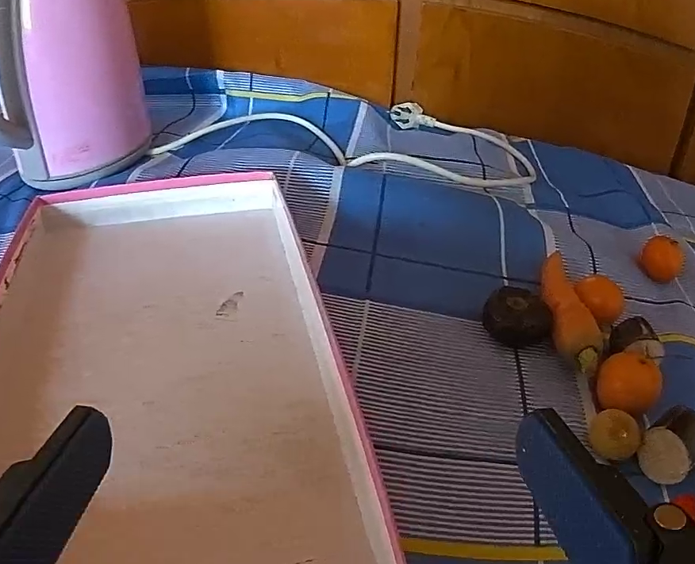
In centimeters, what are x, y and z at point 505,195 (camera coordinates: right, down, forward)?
(14.3, -7.7, 42.0)

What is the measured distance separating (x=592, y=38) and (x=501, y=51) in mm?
116

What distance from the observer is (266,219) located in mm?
349

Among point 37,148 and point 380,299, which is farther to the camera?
point 37,148

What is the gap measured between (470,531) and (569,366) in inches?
5.14

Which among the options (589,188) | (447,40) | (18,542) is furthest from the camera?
(447,40)

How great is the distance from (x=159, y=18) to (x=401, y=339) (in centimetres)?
48.9

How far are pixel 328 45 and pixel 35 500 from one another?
0.54 metres

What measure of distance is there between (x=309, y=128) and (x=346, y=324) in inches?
11.31

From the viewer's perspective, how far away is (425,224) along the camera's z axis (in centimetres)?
36.7

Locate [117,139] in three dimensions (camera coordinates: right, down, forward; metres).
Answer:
(-0.206, -0.128, 0.390)

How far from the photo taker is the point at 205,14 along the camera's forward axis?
0.49 m

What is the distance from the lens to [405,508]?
193 millimetres

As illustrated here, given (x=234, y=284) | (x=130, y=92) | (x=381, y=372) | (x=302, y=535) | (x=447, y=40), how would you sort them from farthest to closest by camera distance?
1. (x=447, y=40)
2. (x=130, y=92)
3. (x=234, y=284)
4. (x=381, y=372)
5. (x=302, y=535)

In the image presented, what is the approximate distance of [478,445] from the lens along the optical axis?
0.22m

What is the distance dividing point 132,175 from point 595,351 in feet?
1.24

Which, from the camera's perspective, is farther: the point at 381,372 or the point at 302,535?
the point at 381,372

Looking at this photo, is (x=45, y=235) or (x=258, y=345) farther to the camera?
(x=45, y=235)

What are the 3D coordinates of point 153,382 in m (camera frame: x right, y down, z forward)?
(-0.097, 0.052, 0.230)

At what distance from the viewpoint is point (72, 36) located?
31.5 cm

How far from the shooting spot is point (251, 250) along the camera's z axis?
323mm

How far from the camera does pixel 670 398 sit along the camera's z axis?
0.25 metres

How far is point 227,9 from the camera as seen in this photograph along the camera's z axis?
48.9 centimetres
